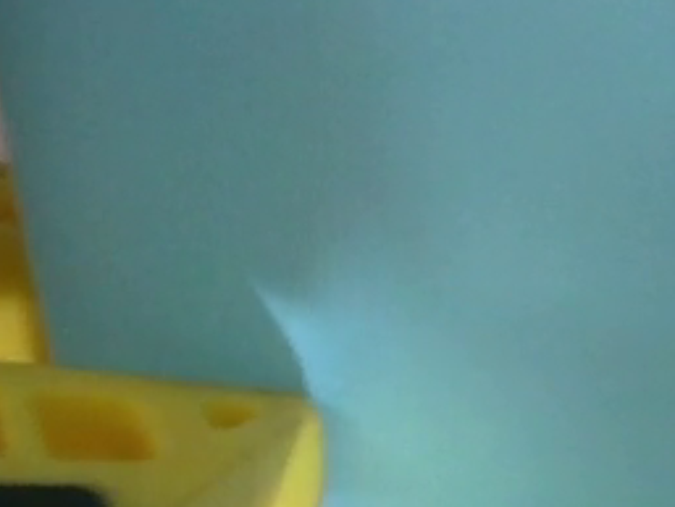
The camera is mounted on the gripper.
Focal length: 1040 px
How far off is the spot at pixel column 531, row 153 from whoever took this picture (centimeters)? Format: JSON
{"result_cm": 8.6}
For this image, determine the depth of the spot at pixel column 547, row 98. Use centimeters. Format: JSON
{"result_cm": 8.3}
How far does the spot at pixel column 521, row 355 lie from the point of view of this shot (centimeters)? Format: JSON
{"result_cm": 9.3}
